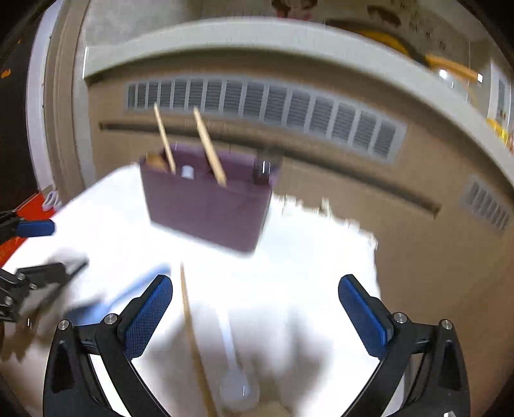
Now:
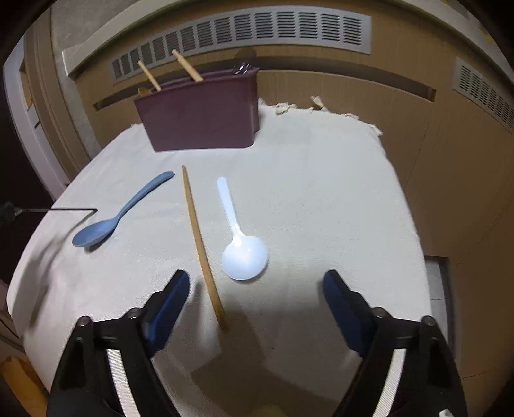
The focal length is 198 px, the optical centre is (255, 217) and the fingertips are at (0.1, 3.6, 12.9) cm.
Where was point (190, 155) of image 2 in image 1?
[188, 245]
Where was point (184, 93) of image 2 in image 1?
[195, 187]
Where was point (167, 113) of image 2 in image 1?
[173, 195]
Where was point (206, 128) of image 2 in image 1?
[210, 226]
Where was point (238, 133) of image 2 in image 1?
[242, 240]
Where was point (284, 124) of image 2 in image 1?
[288, 227]
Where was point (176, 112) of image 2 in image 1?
[183, 198]
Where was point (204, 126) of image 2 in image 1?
[208, 224]
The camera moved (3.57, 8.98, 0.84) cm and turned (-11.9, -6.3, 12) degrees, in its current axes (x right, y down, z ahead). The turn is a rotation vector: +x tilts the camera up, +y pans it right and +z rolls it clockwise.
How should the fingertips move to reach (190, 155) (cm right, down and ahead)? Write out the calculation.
Same point in image 1: (188, 245)
Lens distortion: too large to triangulate
Depth ≈ 26.5 cm
Right of the camera ≈ -9.4 cm
Down from the camera ≈ -8.9 cm
Offset = (right, down, depth) - fingertips = (-9.4, -8.9, 26.5) - (0.1, 3.6, 12.9) = (-9.5, -12.5, 13.6) cm
Is that point where the fingertips would close? no
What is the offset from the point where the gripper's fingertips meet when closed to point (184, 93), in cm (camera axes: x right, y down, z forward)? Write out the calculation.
Same point in image 1: (195, 187)
Lens distortion: too large to triangulate
Depth ≈ 20.7 cm
Right of the camera ≈ -9.2 cm
Down from the camera ≈ -16.0 cm
Offset = (right, down, depth) - fingertips = (-9.2, -16.0, 20.7) - (0.1, 3.6, 12.9) = (-9.3, -19.6, 7.8) cm
Is that point where the fingertips would close? no
